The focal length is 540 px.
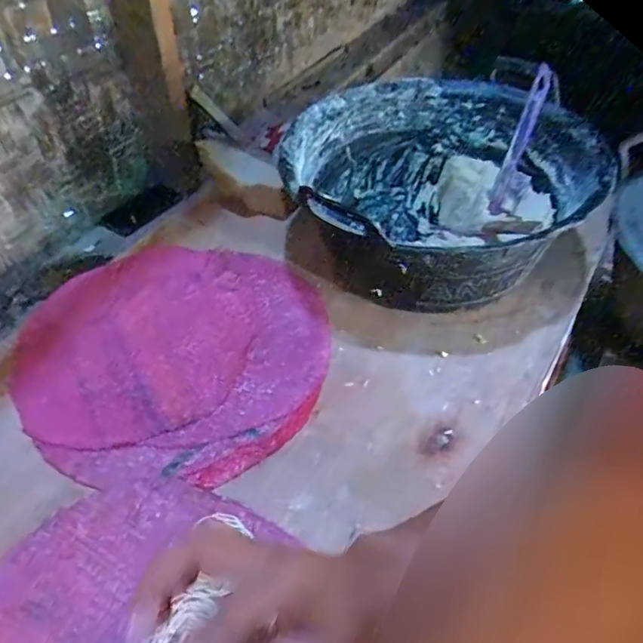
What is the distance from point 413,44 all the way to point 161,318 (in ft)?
3.420

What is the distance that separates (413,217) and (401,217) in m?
0.021

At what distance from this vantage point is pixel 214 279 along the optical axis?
0.791 meters

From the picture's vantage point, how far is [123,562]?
522 millimetres

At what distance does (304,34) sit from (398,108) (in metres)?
0.708

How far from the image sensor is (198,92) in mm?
1037

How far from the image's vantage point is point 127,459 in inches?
23.51

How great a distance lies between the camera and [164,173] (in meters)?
1.063

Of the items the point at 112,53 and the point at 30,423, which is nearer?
the point at 30,423

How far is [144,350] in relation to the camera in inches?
27.45

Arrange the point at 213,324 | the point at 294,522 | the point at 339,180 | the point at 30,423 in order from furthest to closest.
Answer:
the point at 339,180
the point at 213,324
the point at 30,423
the point at 294,522

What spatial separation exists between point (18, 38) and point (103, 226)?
33.2cm

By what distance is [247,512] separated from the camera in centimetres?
56.1

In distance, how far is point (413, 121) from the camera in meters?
0.837

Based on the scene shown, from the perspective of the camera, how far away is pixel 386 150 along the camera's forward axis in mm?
858

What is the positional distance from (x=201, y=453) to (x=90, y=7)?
0.746 metres

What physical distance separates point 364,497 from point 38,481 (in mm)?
353

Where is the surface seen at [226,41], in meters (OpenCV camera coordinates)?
(-0.206, -0.609, 1.164)

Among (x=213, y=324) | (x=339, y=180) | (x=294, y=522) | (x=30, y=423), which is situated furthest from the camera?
(x=339, y=180)

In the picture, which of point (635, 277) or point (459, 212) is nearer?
point (635, 277)

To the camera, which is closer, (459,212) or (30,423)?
(30,423)

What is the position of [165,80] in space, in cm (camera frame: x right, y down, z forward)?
(-28.1, -43.4, 96.5)

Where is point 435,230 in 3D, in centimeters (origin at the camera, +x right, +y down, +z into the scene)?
(17.0, -13.6, 79.9)
